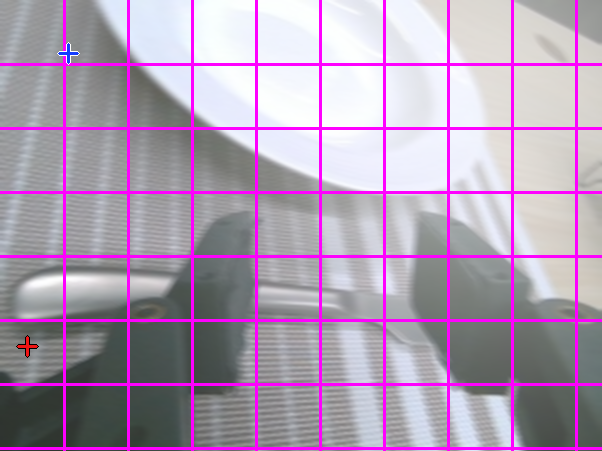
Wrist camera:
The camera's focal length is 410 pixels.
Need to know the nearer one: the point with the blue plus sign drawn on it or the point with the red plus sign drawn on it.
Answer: the point with the red plus sign drawn on it
